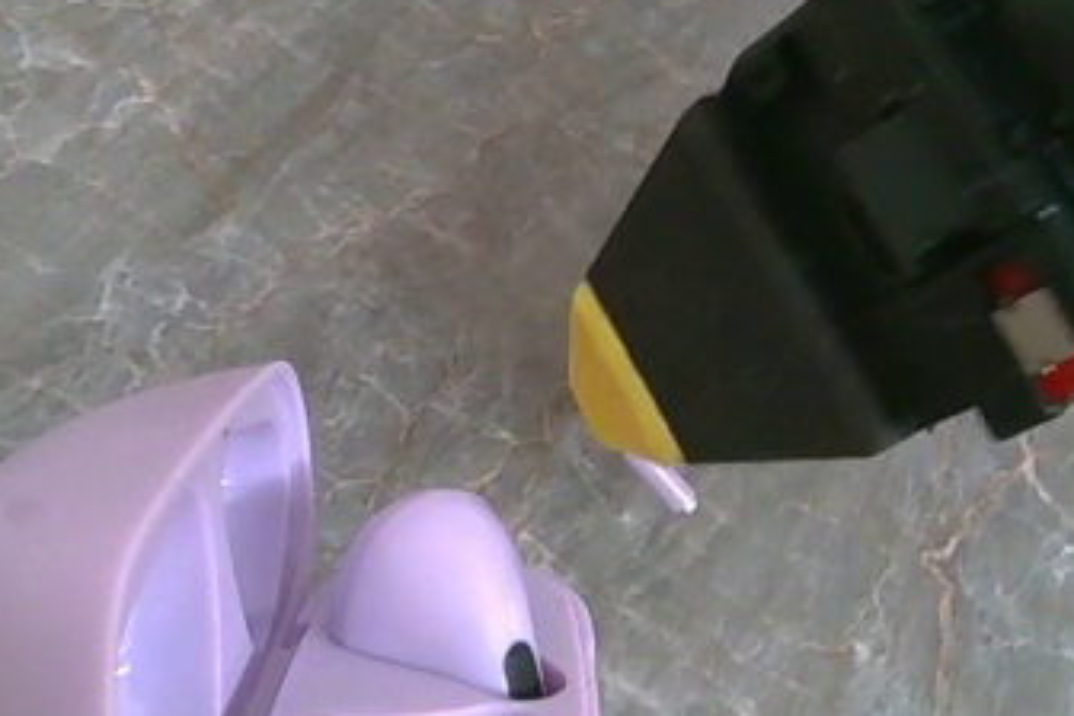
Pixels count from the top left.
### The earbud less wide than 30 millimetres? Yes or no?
Yes

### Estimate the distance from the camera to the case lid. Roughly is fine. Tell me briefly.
The depth of the case lid is 62 millimetres.

